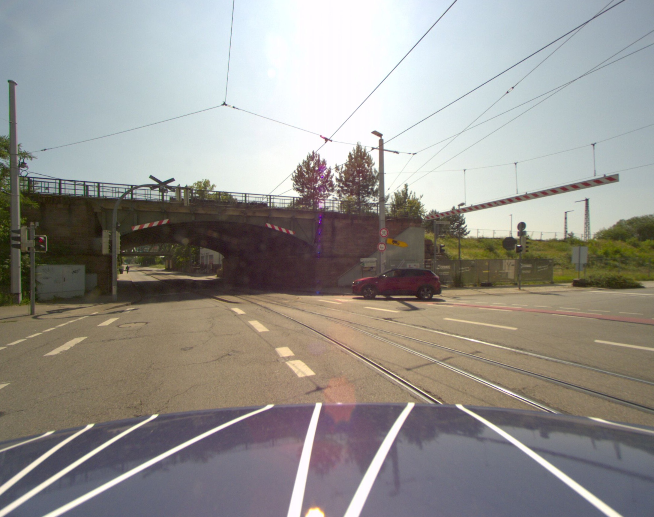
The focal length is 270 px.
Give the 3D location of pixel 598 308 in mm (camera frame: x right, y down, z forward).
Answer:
(10094, 1890, 10411)

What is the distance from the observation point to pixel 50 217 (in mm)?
15415

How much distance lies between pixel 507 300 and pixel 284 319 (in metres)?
11.3

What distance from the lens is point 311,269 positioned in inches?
849

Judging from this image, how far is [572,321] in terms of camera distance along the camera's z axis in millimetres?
8043

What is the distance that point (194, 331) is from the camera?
23.9 ft

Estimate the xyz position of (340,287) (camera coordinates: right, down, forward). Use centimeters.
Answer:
(100, 224, 2090)

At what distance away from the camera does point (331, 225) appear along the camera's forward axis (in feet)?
69.7

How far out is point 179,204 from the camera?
57.6 ft

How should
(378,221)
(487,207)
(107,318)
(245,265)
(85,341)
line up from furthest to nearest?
1. (245,265)
2. (378,221)
3. (487,207)
4. (107,318)
5. (85,341)

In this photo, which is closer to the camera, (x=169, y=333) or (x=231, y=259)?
(x=169, y=333)

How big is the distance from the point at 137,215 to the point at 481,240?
45.2 m

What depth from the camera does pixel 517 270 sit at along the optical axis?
20963mm

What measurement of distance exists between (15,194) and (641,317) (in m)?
23.5

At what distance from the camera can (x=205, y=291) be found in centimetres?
1860

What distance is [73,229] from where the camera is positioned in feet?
51.7

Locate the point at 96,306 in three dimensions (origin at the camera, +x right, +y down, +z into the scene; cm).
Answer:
(-1092, 226, 1256)

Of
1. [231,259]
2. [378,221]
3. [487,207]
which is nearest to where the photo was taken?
[487,207]

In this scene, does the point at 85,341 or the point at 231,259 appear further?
the point at 231,259

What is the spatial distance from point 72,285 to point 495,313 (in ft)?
64.5

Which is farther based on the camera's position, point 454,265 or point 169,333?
point 454,265

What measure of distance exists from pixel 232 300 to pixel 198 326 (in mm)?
5494

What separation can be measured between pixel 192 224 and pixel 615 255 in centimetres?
5218
